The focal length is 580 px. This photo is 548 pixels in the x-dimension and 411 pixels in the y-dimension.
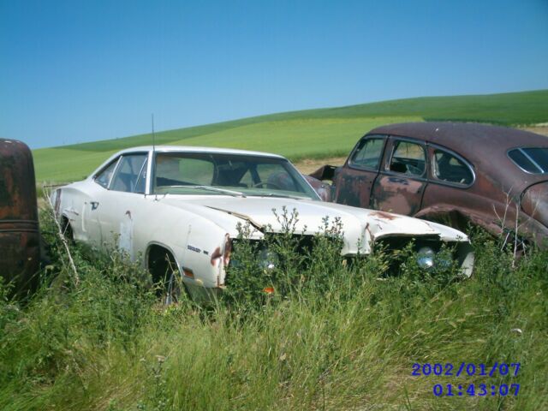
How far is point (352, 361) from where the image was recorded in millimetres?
3082

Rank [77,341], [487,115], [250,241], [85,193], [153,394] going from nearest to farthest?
1. [153,394]
2. [77,341]
3. [250,241]
4. [85,193]
5. [487,115]

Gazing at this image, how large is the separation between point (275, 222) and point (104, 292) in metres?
1.21

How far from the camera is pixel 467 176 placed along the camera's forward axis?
19.5 ft

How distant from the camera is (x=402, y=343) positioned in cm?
331

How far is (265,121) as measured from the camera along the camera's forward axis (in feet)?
172

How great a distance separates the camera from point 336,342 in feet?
10.4

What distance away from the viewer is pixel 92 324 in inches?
130

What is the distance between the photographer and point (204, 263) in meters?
3.61

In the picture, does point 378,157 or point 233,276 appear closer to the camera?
point 233,276

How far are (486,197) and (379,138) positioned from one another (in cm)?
203

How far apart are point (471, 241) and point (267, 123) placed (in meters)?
42.8

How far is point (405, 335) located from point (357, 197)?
3.88 metres

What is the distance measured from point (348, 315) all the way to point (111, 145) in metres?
49.2

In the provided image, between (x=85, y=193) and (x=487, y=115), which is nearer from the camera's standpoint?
(x=85, y=193)

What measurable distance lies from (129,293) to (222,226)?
708mm

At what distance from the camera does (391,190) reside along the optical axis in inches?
261

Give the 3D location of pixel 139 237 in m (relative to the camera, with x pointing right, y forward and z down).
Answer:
(-1.04, 4.45, 0.25)

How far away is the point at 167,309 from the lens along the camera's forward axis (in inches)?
137

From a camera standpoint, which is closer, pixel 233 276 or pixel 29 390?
pixel 29 390

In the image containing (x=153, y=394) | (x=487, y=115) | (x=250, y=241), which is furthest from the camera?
(x=487, y=115)

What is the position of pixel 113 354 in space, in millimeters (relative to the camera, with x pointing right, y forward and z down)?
(-849, 3047, 790)

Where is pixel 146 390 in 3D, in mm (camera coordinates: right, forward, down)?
(-603, 2732, 879)
